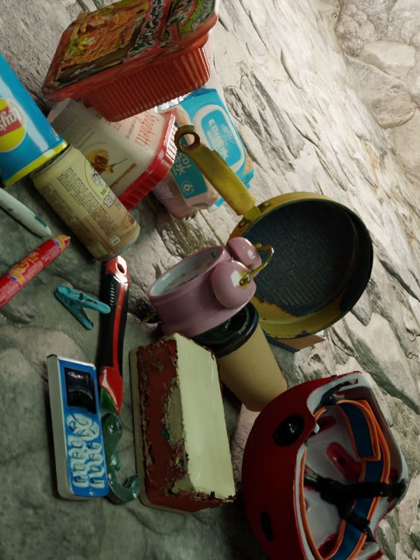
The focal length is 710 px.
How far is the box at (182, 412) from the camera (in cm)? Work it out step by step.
Edges: (166, 335), (193, 512)
Real size ≈ 18.0 cm
Apparent size = √((193 - 166)² + (512 - 335)²) = 179 px
Distance = focal length × real size / apparent size = 710 × 18.0 / 179 = 71.4 cm
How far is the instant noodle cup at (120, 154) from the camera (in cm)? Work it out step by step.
Edges: (63, 100), (149, 193)
Real size ≈ 13.8 cm
Apparent size = √((149 - 63)² + (193 - 100)²) = 127 px
Distance = focal length × real size / apparent size = 710 × 13.8 / 127 = 77.1 cm
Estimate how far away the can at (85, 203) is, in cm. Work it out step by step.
Edges: (50, 160), (123, 250)
Real size ≈ 12.0 cm
Apparent size = √((123 - 50)² + (250 - 160)²) = 116 px
Distance = focal length × real size / apparent size = 710 × 12.0 / 116 = 73.4 cm
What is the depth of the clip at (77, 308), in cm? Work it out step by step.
Edges: (55, 289), (93, 327)
Real size ≈ 5.2 cm
Apparent size = √((93 - 55)² + (327 - 289)²) = 54 px
Distance = focal length × real size / apparent size = 710 × 5.2 / 54 = 68.4 cm
